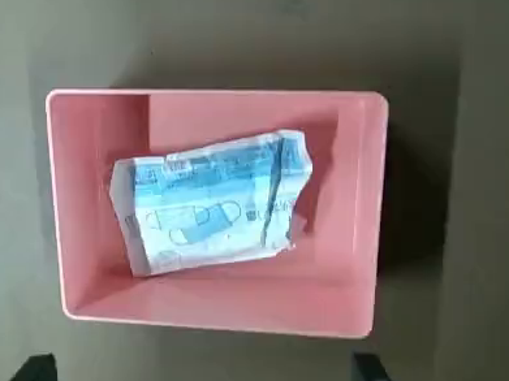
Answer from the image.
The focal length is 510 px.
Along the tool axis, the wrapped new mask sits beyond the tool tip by 415 millimeters.
